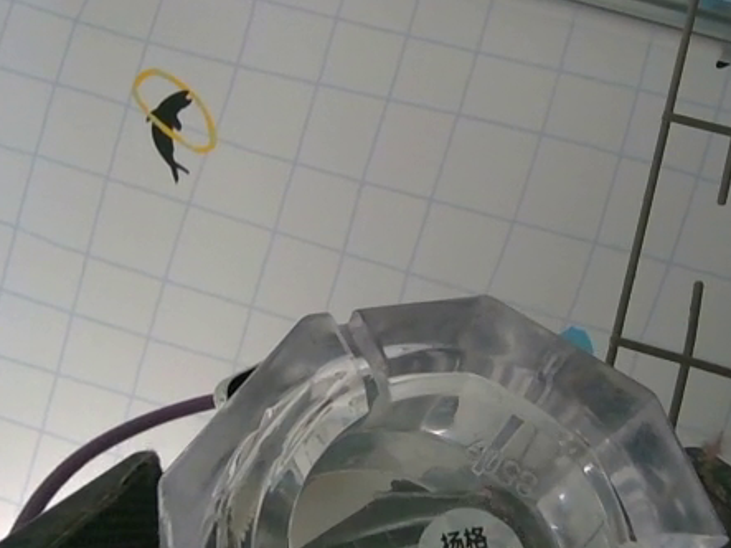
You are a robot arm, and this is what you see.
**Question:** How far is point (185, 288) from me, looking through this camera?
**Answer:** 700 millimeters.

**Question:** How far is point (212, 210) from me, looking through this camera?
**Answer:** 695 millimeters.

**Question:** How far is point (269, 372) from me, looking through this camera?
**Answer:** 79 millimeters.

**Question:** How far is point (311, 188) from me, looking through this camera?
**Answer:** 681 millimeters.

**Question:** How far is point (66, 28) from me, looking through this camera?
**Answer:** 709 millimeters.

